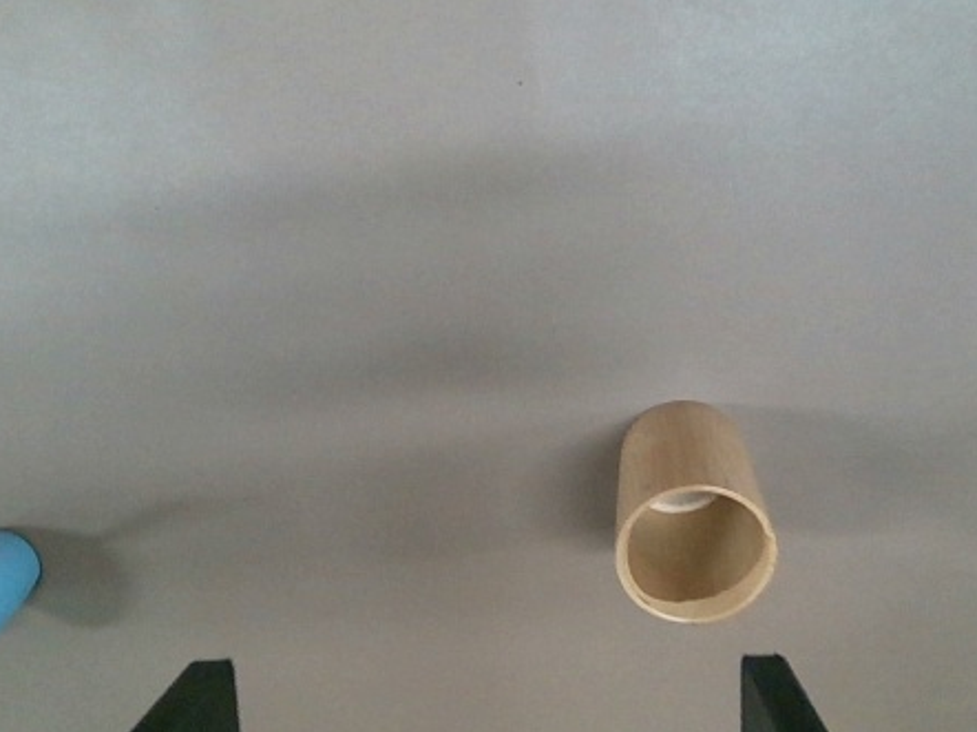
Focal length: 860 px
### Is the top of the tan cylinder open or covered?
The top of the tan cylinder is open.

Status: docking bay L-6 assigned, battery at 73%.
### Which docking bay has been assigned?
The assigned docking bay is L-6.

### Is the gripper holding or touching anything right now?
No, nothing.

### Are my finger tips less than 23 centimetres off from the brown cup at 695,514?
No

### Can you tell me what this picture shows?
A hollow tan wood-look cylinder stands on a plain greyish surface, with part of a blue object at the left edge and two dark gripper fingertips at the bottom.

